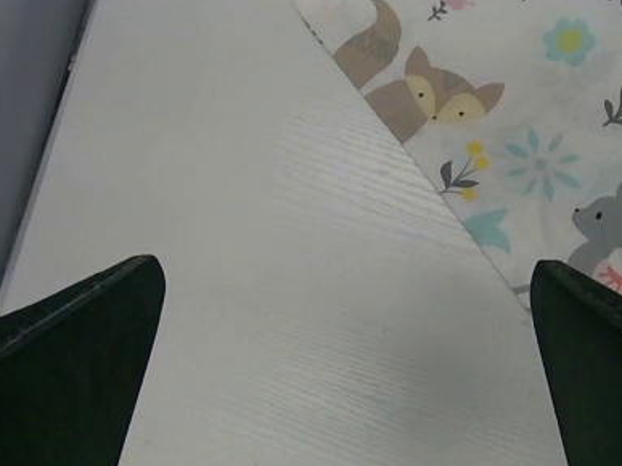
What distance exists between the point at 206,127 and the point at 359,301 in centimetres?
13.2

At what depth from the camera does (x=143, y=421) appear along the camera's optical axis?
1.216ft

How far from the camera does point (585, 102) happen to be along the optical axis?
1.034 feet

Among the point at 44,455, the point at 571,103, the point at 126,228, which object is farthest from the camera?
the point at 126,228

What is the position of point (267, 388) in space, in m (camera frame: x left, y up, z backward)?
(0.023, -0.085, -0.355)

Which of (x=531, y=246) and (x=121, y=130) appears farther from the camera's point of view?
(x=121, y=130)

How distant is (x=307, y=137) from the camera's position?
1.150 feet

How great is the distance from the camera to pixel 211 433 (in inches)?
14.25

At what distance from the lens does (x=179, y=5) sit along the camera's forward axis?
370 millimetres

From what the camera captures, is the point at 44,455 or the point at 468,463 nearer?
the point at 44,455

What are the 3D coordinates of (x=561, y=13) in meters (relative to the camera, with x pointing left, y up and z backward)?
(-0.134, 0.117, -0.318)

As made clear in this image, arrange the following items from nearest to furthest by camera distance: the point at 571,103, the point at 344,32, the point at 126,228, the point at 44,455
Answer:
the point at 44,455 < the point at 571,103 < the point at 344,32 < the point at 126,228

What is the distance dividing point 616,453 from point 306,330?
0.26 m

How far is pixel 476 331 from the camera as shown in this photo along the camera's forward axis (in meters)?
0.33

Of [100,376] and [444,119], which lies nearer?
[100,376]

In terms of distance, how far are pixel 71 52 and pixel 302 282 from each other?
0.720ft

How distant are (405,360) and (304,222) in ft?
0.30

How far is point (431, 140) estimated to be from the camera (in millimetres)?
334

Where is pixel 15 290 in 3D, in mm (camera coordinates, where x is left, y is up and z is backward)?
(175, -33, -392)

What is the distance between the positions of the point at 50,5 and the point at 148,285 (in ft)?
1.05

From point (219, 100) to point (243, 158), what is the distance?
0.04m

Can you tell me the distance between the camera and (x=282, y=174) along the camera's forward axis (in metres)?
0.35

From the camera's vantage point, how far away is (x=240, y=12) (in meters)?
0.36
